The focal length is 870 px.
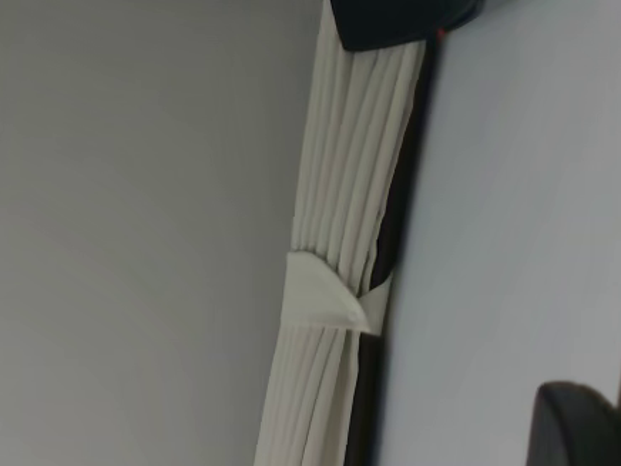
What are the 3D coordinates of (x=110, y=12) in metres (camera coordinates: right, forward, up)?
(-0.320, 1.408, 0.354)

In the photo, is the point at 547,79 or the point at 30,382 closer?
the point at 547,79

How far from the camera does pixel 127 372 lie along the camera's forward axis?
1427 mm

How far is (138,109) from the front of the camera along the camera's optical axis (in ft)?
4.659

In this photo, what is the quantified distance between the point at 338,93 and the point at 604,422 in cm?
121.3

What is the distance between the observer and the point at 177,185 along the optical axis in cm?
143.3

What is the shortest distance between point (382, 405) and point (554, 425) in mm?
1079

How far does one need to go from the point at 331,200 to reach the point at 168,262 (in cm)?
32.1

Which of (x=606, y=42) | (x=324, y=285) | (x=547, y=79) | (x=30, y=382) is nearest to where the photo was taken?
(x=606, y=42)

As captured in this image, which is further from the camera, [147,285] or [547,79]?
[147,285]

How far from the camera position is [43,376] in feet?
4.607

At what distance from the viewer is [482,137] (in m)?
0.976

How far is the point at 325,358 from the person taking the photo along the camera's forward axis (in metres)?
1.226

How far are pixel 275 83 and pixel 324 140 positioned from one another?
0.196 meters

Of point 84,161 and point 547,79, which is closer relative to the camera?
point 547,79

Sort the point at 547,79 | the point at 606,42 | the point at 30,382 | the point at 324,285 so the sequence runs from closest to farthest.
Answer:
the point at 606,42 < the point at 547,79 < the point at 324,285 < the point at 30,382

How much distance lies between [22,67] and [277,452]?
72.2cm

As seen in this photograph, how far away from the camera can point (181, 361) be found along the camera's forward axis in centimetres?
144.2

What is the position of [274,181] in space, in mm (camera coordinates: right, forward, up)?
(-61, 1459, 86)

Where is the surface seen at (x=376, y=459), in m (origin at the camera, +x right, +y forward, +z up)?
(0.089, 1.173, -0.306)

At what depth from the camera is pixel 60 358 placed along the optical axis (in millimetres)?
1408

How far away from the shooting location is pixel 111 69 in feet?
4.631

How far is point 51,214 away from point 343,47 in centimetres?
53.8
